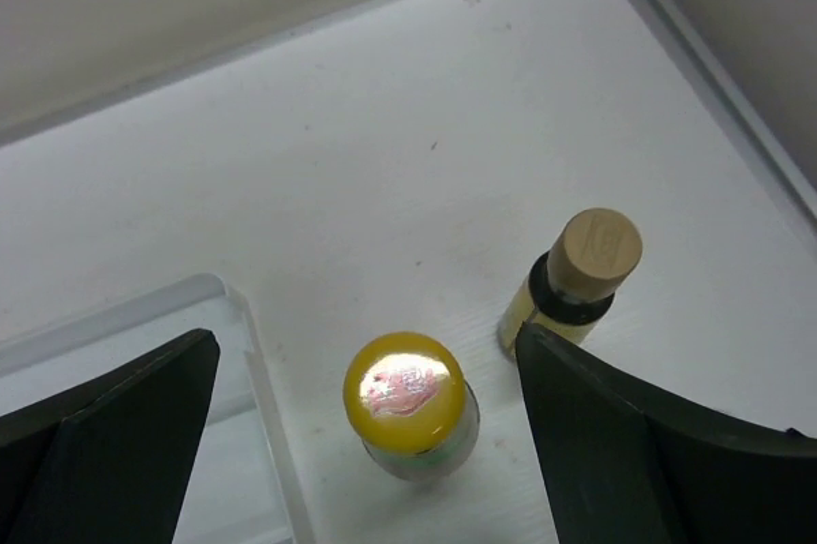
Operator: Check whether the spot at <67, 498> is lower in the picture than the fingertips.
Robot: Yes.
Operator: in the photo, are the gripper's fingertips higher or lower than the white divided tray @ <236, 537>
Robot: Higher.
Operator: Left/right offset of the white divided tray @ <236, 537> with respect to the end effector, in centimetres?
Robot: Left by 8 centimetres.
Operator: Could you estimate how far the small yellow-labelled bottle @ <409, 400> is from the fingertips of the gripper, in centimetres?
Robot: 2 centimetres.
